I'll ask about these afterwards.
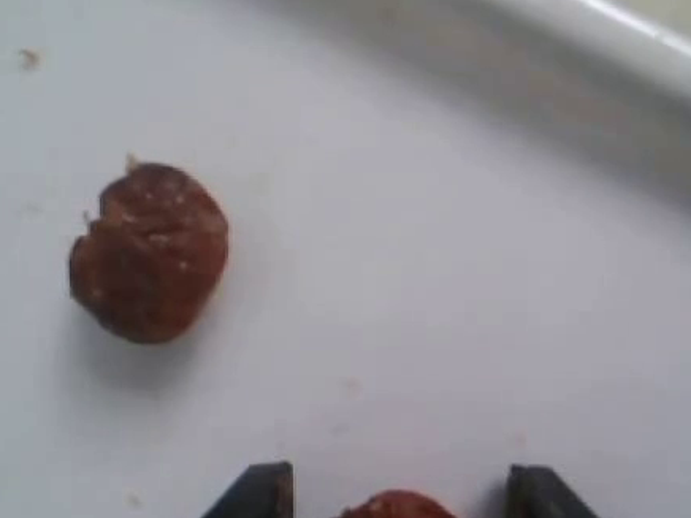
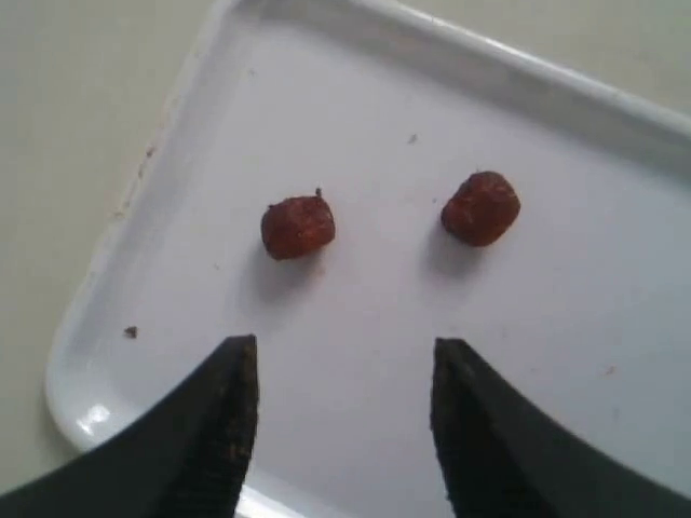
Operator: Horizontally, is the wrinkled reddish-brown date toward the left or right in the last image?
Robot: right
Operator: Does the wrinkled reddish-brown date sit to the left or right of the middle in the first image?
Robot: left
